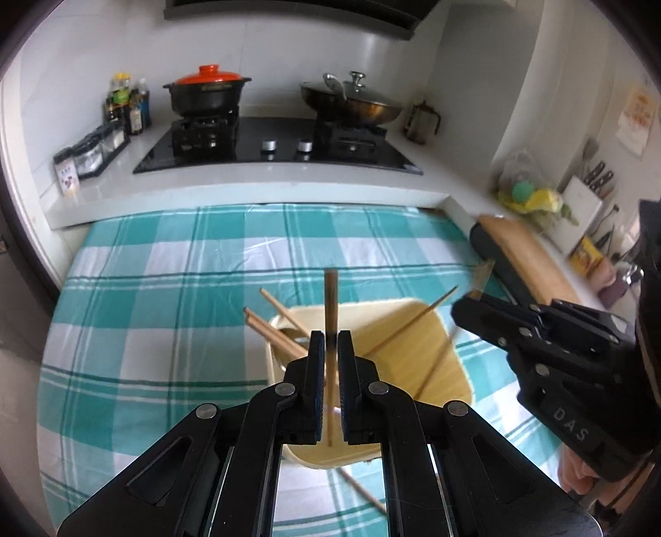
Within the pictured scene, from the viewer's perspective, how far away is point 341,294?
1.270 ft

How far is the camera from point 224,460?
60mm

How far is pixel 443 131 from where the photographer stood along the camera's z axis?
83.5 cm

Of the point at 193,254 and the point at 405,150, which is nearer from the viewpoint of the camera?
the point at 193,254

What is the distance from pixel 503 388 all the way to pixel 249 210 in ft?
1.851

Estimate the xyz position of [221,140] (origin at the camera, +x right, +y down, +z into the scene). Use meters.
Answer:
(-0.287, -0.357, 0.577)

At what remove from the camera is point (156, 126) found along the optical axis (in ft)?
2.160

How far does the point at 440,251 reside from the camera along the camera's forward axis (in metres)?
0.514

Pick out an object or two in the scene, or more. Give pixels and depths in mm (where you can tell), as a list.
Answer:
- checked cloth (165,289): 327 mm
- stove (281,144)
- red-lidded pot (206,91): 458 mm
- wooden cutting board (525,256): 445 mm
- cream utensil tray (417,329): 238 mm
- wok (355,103): 540 mm

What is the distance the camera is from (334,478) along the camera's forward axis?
212mm

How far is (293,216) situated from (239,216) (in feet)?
0.348

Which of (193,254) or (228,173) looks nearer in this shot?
(193,254)

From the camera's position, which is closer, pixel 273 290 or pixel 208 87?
pixel 273 290

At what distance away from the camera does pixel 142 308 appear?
298mm

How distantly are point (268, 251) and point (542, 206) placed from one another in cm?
77.3

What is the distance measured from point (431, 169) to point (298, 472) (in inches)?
32.33

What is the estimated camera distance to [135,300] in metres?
0.302

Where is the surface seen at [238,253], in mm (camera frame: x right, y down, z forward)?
(-148, -33, 404)
